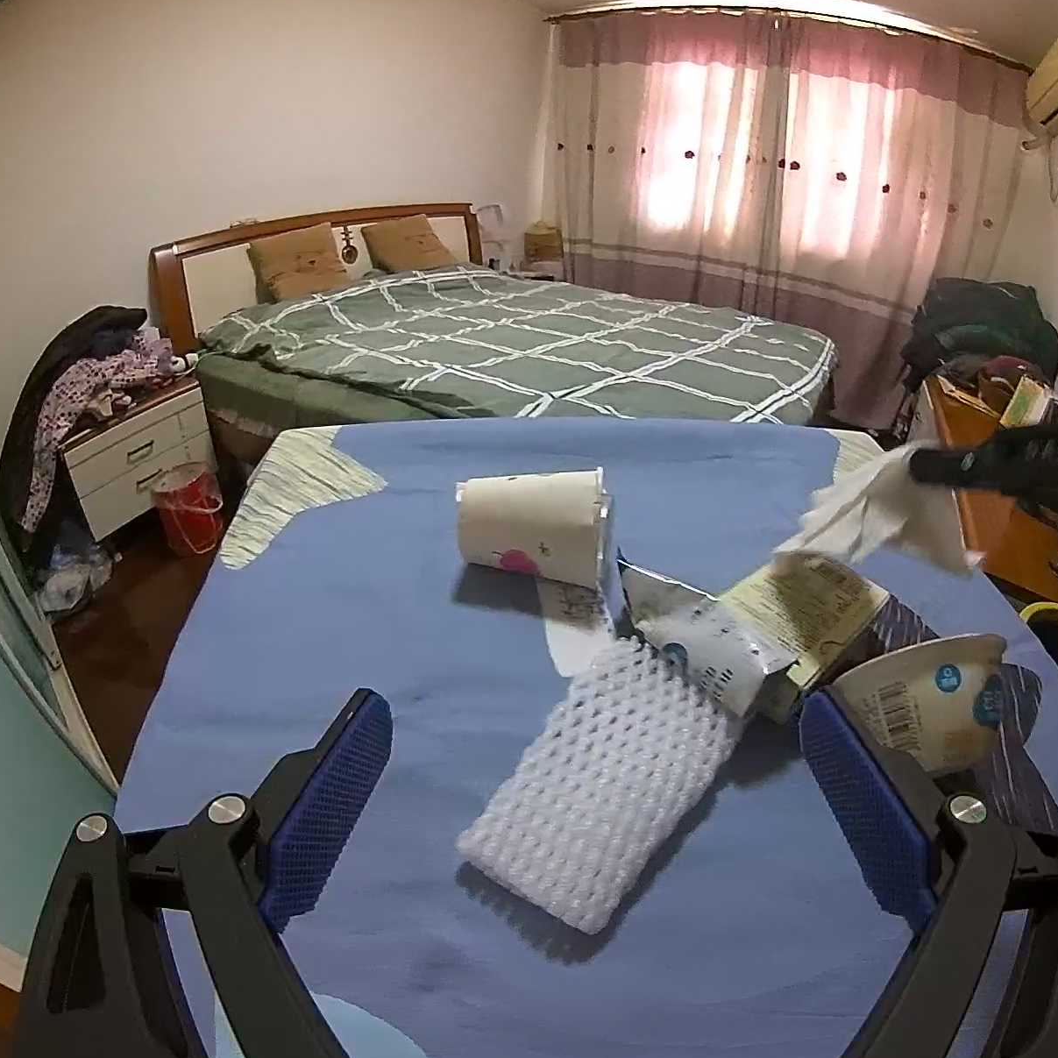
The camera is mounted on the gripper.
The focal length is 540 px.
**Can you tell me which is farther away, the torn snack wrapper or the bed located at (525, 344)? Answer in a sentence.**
The bed is the more distant one.

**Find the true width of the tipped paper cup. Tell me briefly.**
The tipped paper cup: about 6.1 cm.

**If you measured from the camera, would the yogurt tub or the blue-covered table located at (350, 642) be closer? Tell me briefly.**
the yogurt tub

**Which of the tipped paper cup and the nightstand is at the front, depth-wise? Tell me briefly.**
Closer: the tipped paper cup

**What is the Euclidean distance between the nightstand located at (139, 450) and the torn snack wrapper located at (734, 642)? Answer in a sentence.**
It comes to 196.8 cm.

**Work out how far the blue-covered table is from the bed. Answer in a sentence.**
They're about 139.6 cm apart.

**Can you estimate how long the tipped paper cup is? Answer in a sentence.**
It comes to about 9.1 cm.

